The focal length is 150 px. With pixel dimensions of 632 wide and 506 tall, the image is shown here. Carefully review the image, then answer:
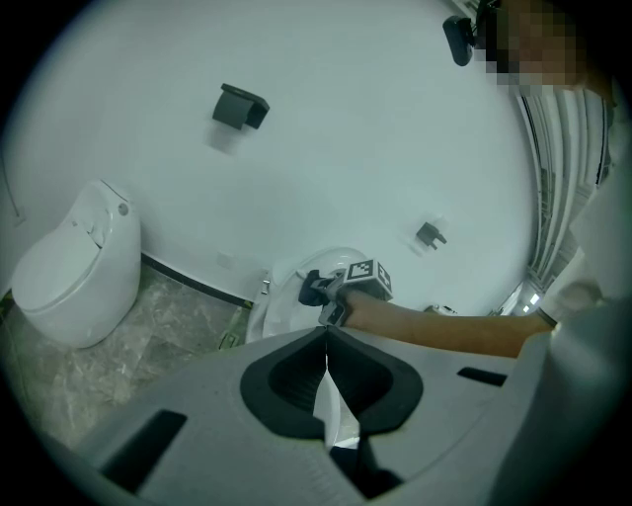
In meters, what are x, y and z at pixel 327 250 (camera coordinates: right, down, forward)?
(0.019, -0.008, 0.452)

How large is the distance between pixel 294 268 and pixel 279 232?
326 mm

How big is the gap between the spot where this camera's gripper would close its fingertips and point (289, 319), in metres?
0.455

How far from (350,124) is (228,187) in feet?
1.901

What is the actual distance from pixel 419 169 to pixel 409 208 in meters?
0.207

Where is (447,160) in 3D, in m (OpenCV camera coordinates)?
(0.690, -0.505, 0.590)

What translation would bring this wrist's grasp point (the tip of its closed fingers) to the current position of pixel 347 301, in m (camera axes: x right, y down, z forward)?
(0.042, 0.041, 0.169)

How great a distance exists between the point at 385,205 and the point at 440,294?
1.168 meters

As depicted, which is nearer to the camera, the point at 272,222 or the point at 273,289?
the point at 273,289

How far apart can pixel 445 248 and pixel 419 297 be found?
503mm

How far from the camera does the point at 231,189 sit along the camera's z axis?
57.0 cm

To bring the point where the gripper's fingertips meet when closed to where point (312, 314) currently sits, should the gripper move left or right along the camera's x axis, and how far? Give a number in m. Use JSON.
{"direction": "left", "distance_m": 0.040}

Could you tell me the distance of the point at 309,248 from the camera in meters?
0.770

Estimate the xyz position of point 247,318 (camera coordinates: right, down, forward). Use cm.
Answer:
(-49.1, 43.9, 89.1)

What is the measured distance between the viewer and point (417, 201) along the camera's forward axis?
0.703 metres

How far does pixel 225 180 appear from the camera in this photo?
0.546 meters

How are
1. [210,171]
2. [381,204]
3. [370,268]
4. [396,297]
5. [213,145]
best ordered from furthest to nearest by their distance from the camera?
[396,297] → [381,204] → [210,171] → [213,145] → [370,268]

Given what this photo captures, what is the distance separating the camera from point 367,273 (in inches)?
10.74

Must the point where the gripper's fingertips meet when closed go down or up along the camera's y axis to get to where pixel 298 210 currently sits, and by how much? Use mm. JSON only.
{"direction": "up", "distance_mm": 246}

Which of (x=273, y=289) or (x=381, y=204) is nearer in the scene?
(x=273, y=289)

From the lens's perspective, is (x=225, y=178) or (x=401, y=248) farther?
(x=401, y=248)

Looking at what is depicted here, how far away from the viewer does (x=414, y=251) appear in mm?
877

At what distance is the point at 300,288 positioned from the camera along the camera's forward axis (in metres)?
0.448

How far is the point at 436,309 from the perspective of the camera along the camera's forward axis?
3.880ft

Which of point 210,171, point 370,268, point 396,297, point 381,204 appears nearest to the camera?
point 370,268

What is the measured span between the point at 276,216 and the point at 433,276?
1.220 meters

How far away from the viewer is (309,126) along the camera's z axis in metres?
0.487
